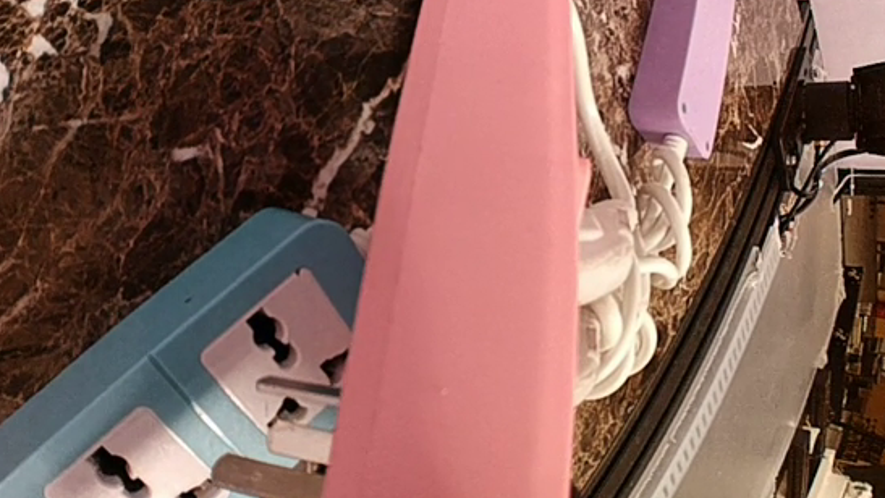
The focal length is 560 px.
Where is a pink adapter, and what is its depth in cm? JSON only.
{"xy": [452, 448], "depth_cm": 6.1}
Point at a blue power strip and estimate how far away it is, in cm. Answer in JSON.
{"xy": [149, 345], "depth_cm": 10.7}
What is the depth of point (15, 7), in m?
0.105
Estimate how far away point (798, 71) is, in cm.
50.2
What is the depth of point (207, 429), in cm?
11.1
